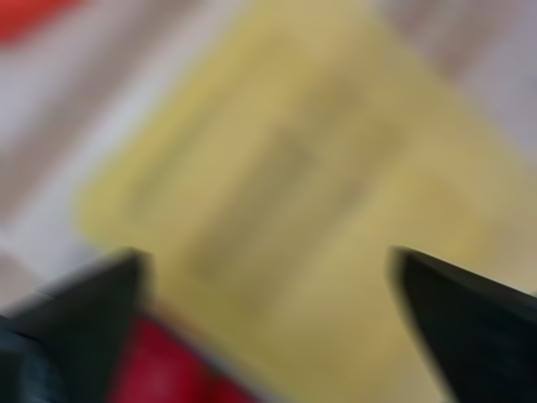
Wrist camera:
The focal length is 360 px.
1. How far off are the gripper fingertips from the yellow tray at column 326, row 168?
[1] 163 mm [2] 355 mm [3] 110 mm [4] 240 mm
1
